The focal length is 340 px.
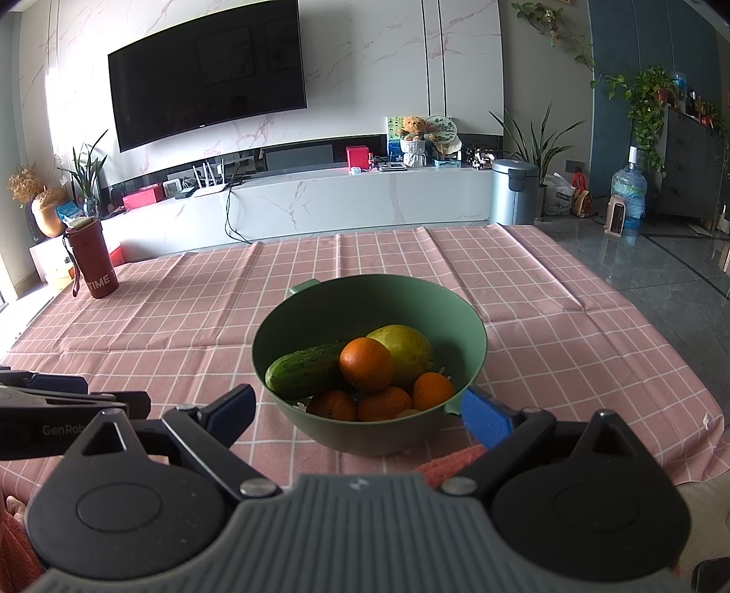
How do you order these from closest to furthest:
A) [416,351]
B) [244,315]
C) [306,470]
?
[306,470] → [416,351] → [244,315]

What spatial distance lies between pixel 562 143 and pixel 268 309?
2.380 m

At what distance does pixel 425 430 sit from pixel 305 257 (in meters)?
0.451

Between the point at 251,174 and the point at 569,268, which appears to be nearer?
the point at 569,268

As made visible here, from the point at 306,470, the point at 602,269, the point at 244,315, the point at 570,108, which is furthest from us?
the point at 570,108

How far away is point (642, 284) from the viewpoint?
48.37 inches

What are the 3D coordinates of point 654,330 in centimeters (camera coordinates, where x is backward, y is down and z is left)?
(-36.1, 3.4, -43.1)

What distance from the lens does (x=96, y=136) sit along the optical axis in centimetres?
153.7

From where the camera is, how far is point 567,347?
36.0cm

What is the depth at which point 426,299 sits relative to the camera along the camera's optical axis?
1.148 ft

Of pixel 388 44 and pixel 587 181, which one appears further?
pixel 587 181

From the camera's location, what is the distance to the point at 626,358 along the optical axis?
32.6 cm

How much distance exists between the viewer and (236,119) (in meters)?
1.630

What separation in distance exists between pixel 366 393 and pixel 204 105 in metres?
1.968

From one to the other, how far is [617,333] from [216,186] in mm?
2012

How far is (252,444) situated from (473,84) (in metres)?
2.183

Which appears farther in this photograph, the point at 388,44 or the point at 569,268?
the point at 388,44

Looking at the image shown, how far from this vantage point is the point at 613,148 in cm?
186.2

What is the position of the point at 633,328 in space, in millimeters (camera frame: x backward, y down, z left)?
(-371, 31, -390)

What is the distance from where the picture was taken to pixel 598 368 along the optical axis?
1.056 ft

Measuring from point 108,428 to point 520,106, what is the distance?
2.414 m

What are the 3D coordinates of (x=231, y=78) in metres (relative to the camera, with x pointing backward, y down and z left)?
(-1.483, -1.263, 0.712)

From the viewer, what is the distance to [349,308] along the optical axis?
373 millimetres
